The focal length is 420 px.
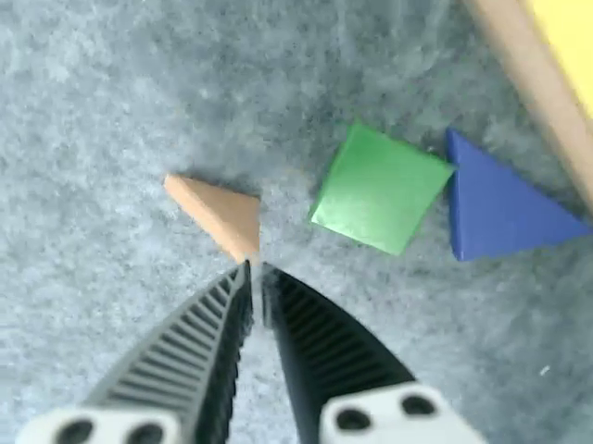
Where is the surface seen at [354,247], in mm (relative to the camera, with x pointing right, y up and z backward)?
(26, -11, -164)

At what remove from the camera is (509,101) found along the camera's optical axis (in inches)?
5.43

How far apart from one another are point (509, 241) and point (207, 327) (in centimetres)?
11.1

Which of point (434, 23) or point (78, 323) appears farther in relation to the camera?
point (78, 323)

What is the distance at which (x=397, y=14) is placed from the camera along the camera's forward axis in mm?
128

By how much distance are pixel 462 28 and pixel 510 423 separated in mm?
176

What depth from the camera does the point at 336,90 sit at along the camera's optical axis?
0.451 feet

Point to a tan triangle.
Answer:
(219, 213)

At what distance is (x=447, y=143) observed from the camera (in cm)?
14.3

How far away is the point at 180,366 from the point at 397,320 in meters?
0.115

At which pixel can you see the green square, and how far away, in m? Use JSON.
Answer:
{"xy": [381, 190], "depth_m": 0.142}

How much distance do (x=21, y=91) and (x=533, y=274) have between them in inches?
7.80

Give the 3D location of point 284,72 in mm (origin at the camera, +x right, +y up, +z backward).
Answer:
(-1, 48, -138)

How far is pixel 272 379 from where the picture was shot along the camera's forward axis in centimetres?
18.9

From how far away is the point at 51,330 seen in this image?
18.7 centimetres

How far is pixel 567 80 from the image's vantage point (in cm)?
11.7

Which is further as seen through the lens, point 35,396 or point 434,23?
point 35,396

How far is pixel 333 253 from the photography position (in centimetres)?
16.5
